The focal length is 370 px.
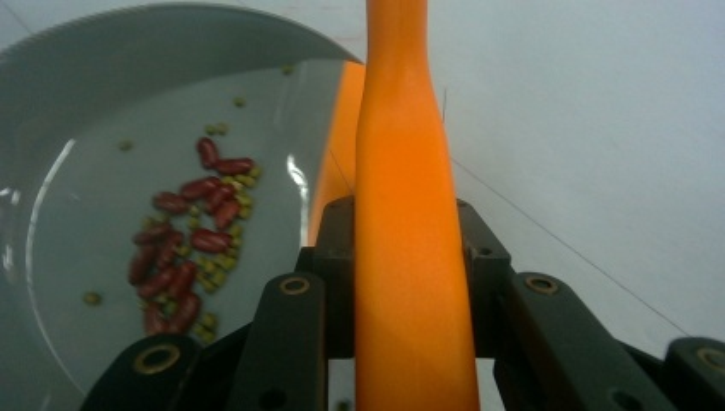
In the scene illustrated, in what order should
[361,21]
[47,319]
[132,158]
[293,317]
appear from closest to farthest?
[293,317] → [47,319] → [132,158] → [361,21]

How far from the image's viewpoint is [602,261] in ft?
0.47

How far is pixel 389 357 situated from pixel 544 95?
0.501ft

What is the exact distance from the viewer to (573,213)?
150 millimetres

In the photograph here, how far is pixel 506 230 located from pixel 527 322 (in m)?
0.09

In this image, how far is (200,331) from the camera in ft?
0.45

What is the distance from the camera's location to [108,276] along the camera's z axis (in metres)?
0.15

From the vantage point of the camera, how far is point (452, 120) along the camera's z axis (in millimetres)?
168

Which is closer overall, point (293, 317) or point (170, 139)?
point (293, 317)

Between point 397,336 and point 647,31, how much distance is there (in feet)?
0.69

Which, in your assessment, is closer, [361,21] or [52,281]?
[52,281]

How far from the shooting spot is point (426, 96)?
9.2 cm

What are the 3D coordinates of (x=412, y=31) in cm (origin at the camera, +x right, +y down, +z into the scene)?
(1.3, -4.5, 9.6)

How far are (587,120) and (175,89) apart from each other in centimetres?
19.5

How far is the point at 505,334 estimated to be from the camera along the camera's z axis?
74 millimetres

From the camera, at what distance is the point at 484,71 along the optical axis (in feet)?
0.59

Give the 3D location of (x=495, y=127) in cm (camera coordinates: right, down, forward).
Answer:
(6.0, -3.5, 16.6)

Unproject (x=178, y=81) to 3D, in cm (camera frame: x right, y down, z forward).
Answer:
(-9.0, -6.1, 18.3)

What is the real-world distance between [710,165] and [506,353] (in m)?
0.15

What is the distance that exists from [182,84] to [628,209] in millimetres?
209

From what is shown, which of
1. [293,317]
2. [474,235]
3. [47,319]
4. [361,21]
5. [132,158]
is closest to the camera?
[293,317]

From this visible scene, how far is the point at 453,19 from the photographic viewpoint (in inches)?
7.57

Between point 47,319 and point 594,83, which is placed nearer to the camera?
point 47,319
